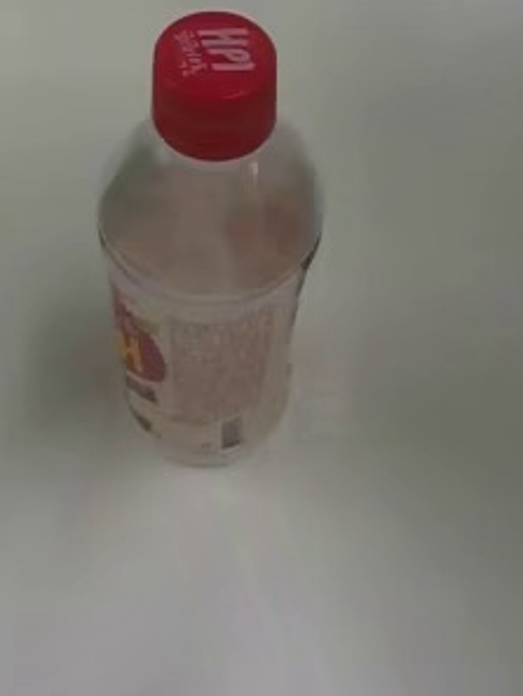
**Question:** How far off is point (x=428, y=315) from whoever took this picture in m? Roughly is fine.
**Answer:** 0.42 m

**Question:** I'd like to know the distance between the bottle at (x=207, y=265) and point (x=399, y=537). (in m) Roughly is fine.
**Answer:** 0.17 m

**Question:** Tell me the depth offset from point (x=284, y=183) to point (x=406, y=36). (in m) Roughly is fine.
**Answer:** 0.24 m

